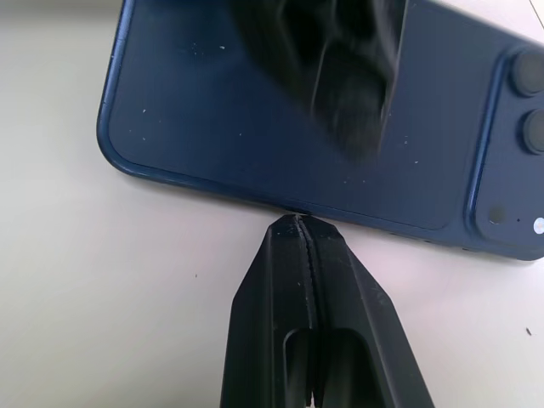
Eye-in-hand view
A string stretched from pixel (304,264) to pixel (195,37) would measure 2.6 inches.
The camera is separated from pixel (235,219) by 4.0 inches.
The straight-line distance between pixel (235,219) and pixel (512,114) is 4.0 inches.
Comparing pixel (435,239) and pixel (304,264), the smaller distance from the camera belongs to pixel (304,264).
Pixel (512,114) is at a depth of 4.5 inches.
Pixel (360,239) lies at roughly 4.1 inches from the camera.
